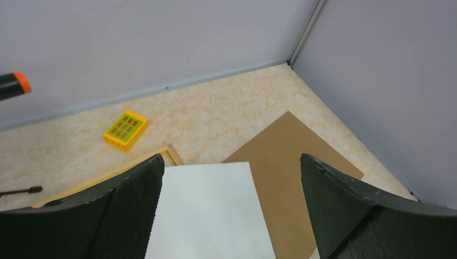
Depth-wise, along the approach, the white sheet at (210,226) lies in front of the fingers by 8.9 centimetres.
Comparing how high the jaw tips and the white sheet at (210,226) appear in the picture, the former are higher.
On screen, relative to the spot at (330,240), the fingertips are higher.
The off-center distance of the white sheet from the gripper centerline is 4.9 centimetres left.
